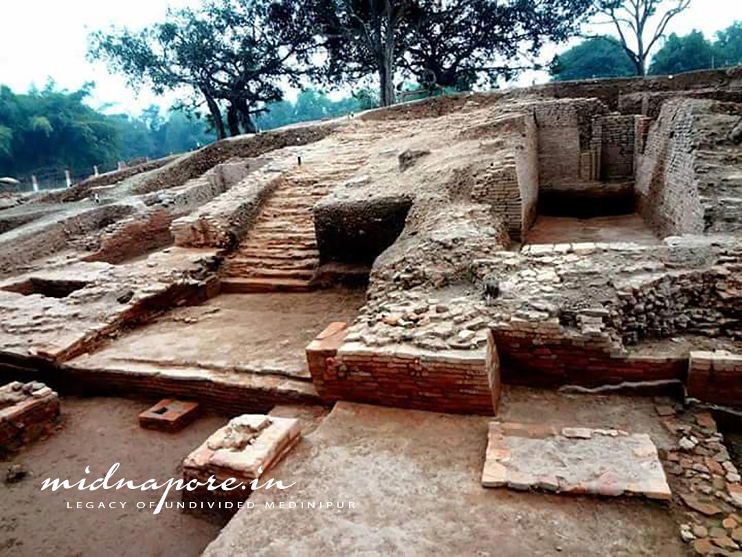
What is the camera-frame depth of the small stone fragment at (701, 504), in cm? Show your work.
Edges: (680, 497), (722, 512)
Real size parallel to the image plane ≈ 21.3 cm
Size in the image = √((722 − 680)² + (512 − 497)²) = 45 px
Focal length ≈ 490 px
Distance = focal length × real size ÷ size in the image = 490 × 21.3 ÷ 45 = 231.9 cm
